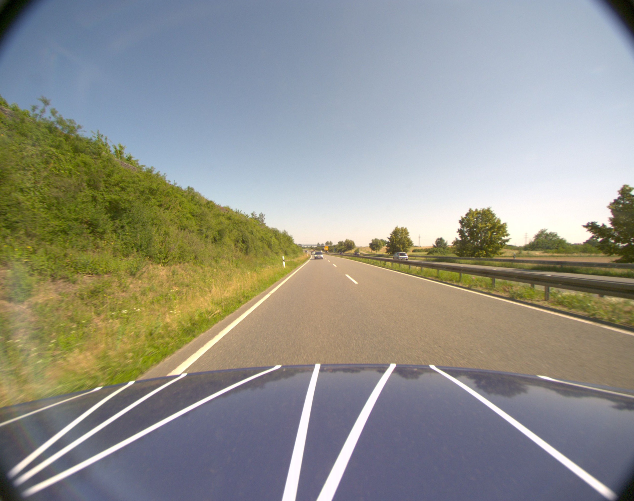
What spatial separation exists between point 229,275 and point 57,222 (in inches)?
308

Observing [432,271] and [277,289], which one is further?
[432,271]

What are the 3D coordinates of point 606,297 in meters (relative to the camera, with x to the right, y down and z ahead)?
(6.22, 0.97, 4.80)

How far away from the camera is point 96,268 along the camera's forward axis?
6722 millimetres

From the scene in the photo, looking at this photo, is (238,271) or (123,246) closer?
(123,246)

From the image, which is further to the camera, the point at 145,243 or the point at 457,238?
the point at 457,238

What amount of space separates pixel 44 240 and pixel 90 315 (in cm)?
267

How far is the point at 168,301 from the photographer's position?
7406 mm

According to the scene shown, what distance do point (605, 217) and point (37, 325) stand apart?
31.3 metres

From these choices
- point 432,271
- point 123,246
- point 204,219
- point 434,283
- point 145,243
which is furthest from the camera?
point 204,219

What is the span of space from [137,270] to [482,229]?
38.0m

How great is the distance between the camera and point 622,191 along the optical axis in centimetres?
1546

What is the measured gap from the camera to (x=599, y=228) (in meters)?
15.5

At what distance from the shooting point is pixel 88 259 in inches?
262

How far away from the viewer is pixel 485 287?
882 cm

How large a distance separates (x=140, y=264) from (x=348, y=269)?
546 inches

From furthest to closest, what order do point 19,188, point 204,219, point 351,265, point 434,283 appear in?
point 351,265 → point 204,219 → point 434,283 → point 19,188

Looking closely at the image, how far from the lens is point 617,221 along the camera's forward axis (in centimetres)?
1496

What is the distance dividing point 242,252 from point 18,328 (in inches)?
620

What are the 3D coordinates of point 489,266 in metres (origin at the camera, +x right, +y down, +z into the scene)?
(16.50, 1.27, 21.45)

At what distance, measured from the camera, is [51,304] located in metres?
4.94

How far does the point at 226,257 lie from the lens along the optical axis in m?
16.6

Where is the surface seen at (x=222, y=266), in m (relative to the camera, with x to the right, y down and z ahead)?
(-6.36, 0.87, 14.73)
